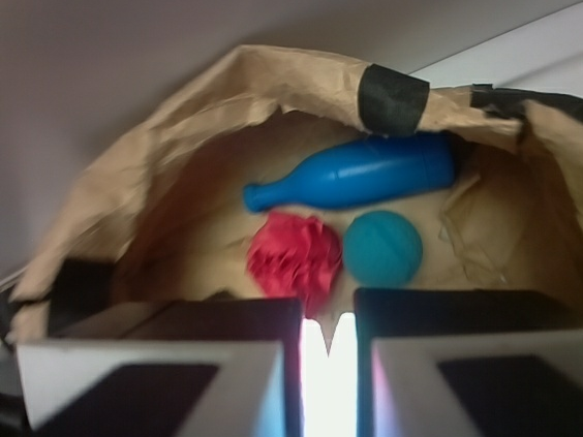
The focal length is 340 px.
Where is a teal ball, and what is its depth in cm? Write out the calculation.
Pixel: (382, 248)
Endpoints: (343, 249), (422, 249)
Apparent span = 422 − 343 = 79 px
True span ≈ 3.9 cm
Distance from the camera = focal length × true span ÷ apparent span = 340 × 3.9 ÷ 79 = 16.8 cm
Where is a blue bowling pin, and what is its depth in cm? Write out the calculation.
Pixel: (351, 175)
Endpoints: (244, 196), (451, 153)
Apparent span = √((451 − 244)² + (196 − 153)²) = 211 px
True span ≈ 11.1 cm
Distance from the camera = focal length × true span ÷ apparent span = 340 × 11.1 ÷ 211 = 17.9 cm
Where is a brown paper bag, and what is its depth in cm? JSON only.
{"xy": [156, 168], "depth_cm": 12.4}
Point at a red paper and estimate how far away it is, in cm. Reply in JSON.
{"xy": [296, 257], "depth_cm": 16.8}
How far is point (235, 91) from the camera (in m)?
0.12
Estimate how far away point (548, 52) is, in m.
0.17
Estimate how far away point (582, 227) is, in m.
0.08
